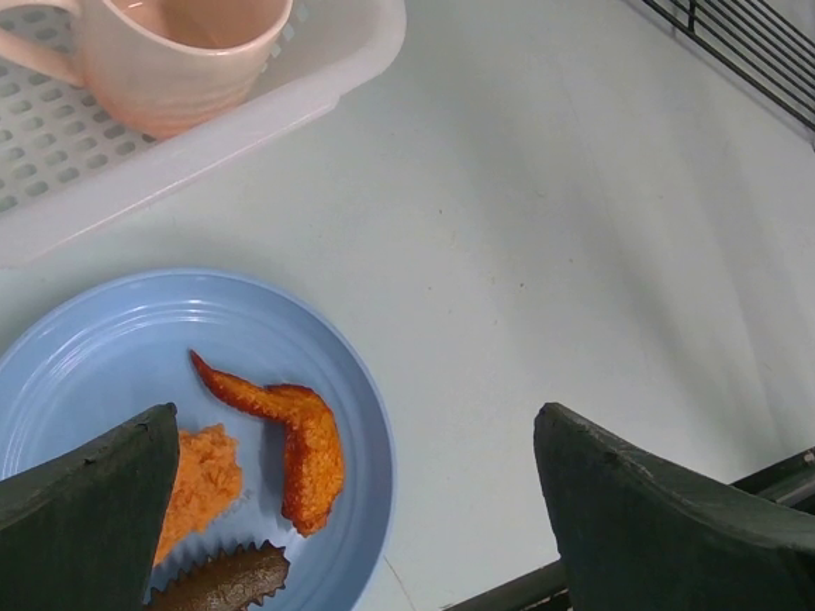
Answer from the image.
Shifting the gripper to the camera's right: is that moving closer to the mug seen at [169, 59]?
Answer: no
From the viewpoint of someone looking back toward the camera, is the mug seen at [169, 59] on their right or left?
Answer: right
